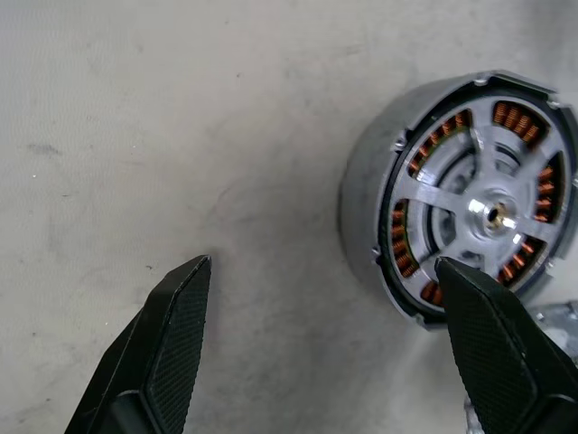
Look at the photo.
(1) checking depth order, pixel (308, 381) or pixel (114, 313) nearer the camera?
Solution: pixel (114, 313)
(2) What's the depth to pixel (411, 182) (cm)?
Solution: 11.2
(3) Tell me how far it is between pixel (411, 182) and pixel (239, 400). In cm, please.
Solution: 9.5
(4) What's the z-distance of pixel (80, 372) from the camera (cm)?
Solution: 10.5
